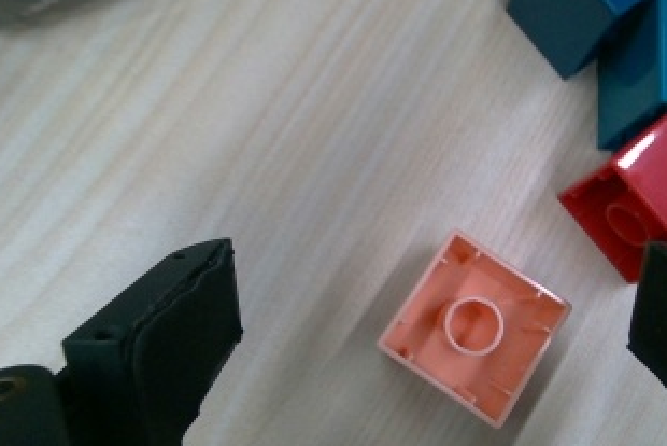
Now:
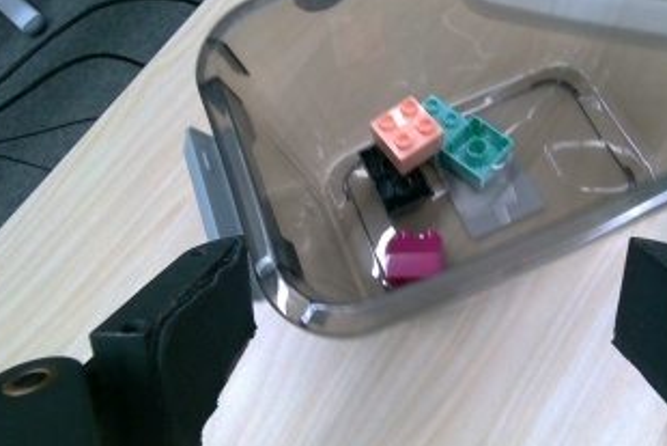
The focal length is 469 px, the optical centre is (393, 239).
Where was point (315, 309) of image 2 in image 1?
out of view
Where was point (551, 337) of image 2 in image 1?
[321, 56]
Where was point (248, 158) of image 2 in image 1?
out of view
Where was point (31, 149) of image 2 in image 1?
out of view
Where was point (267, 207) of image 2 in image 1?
out of view
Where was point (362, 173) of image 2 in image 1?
out of view
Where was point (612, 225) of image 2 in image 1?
out of view
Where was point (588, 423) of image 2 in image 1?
[384, 207]
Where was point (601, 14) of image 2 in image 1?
out of view
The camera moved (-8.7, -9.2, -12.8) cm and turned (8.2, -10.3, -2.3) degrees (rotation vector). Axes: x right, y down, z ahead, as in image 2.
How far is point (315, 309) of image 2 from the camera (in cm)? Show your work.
Match in image 1: out of view, so can't triangulate
Depth by eye ≈ 16.6 cm
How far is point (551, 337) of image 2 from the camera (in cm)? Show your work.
Match in image 1: (321, 56)
Lens distortion: small
With the camera's turn undone = (321, 56) rotated by (-8.2, 10.3, 2.3) degrees = (413, 130)
Shift in y = 130 - 337 = -207 px
Pixels from centre = 130 - 239 = -109 px
Depth = (focal length * move down - pixels from centre * move ahead) / shift = (469 * (-9.2) - (-109) * (-12.8)) / (-207) = (-4314.8 - 1395.2) / (-207) = -5710 / (-207) = 27.6 cm
